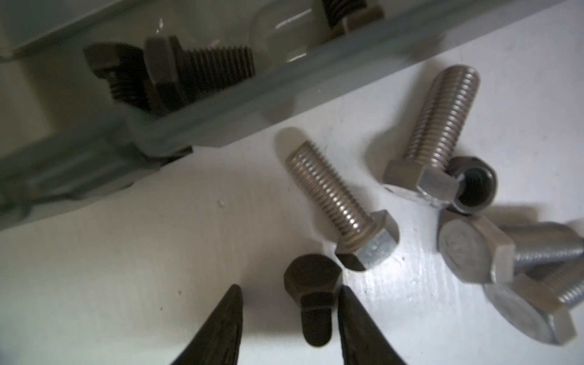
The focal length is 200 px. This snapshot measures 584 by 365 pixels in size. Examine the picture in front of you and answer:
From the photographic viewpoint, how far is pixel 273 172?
9.1cm

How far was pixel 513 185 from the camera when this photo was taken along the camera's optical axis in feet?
0.301

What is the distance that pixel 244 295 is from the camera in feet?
0.321

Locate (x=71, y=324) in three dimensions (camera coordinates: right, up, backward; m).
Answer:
(-0.106, -0.064, -0.098)

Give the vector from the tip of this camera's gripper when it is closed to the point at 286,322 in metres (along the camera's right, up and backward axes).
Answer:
(-0.003, -0.014, -0.005)

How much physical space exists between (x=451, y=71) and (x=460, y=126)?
0.020 meters

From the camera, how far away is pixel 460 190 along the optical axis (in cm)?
8.6

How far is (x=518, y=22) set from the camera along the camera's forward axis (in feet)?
0.272

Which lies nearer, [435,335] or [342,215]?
[342,215]

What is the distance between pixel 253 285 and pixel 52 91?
0.116m

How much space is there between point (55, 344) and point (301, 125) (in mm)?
154

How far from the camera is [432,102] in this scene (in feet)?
0.257

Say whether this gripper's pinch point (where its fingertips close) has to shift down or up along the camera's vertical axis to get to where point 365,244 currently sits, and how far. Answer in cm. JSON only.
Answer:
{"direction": "up", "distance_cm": 3.0}

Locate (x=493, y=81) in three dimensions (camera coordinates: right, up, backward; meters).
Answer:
(0.085, 0.040, -0.086)

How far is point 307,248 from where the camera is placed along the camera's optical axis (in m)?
0.096

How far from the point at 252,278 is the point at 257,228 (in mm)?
23

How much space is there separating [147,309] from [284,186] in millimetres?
87

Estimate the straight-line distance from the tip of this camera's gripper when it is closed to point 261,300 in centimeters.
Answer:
1.5

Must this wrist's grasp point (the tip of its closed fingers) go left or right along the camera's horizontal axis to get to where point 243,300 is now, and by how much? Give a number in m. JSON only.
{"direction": "left", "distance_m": 0.023}

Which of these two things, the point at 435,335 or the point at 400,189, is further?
the point at 435,335

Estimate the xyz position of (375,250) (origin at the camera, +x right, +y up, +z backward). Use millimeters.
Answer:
(30, -23, -72)

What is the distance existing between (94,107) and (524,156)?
187mm

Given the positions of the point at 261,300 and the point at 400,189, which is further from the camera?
the point at 261,300

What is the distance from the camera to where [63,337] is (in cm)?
9.8

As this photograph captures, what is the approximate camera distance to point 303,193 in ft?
0.303
